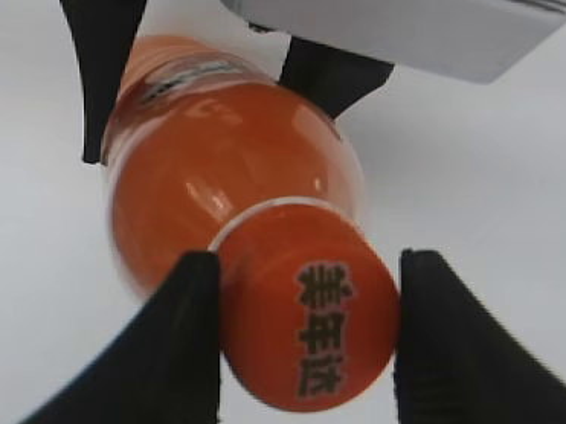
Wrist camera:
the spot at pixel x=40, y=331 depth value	344 mm
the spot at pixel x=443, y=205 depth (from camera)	372 mm
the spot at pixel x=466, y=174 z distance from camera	370 mm
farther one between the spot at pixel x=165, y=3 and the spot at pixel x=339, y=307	The spot at pixel x=165, y=3
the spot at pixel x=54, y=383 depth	352 mm
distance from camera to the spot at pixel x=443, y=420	88 mm
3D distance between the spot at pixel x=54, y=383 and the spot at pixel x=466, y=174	217 mm
